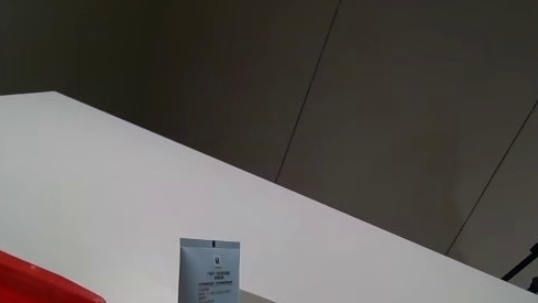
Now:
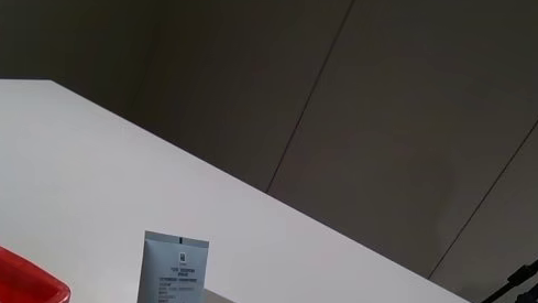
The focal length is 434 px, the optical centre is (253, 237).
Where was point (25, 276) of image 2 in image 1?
[61, 291]
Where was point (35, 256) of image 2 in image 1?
[64, 269]
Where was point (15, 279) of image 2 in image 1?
[52, 295]
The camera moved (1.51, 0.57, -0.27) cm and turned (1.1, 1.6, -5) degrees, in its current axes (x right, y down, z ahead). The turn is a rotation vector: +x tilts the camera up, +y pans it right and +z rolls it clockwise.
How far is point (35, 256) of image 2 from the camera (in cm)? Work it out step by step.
Match in image 1: (64, 269)
Lens distortion: small
Without the rotation = (64, 269) rotated by (-1.1, -1.6, 5) degrees = (47, 260)
Parallax in x = 47 - 35 = 12 px
Pixels from centre = 47 - 253 = -206 px
Depth = (focal length × move right - pixels from centre × move ahead) / parallax = (434 × 1.51 - (-206) × (-0.27)) / 12 = (655.34 - 55.62) / 12 = 599.72 / 12 = 50.0 cm
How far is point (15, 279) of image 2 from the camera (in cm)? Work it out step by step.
Match in image 1: (52, 295)
Lens distortion: small
Without the rotation = (52, 295) rotated by (-1.1, -1.6, 5) degrees = (32, 286)
Parallax in x = 32 - 15 = 17 px
Pixels from centre = 32 - 253 = -221 px
Depth = (focal length × move right - pixels from centre × move ahead) / parallax = (434 × 1.51 - (-221) × (-0.27)) / 17 = (655.34 - 59.67) / 17 = 595.67 / 17 = 35.0 cm
